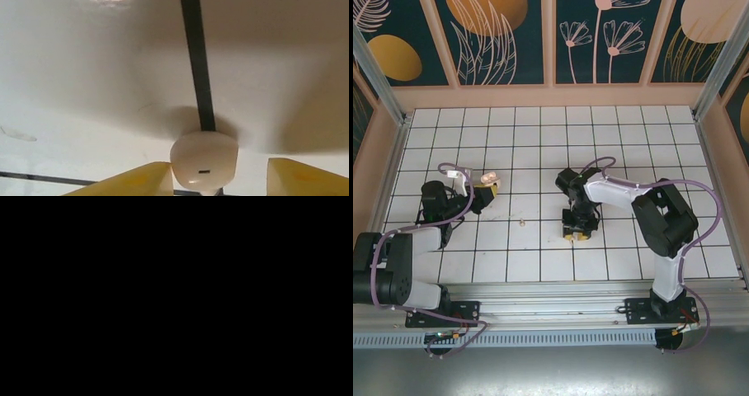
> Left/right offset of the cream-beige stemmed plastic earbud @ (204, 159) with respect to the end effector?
left: 0.4 centimeters
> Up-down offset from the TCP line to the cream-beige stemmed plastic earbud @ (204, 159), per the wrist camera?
up: 0.6 centimeters
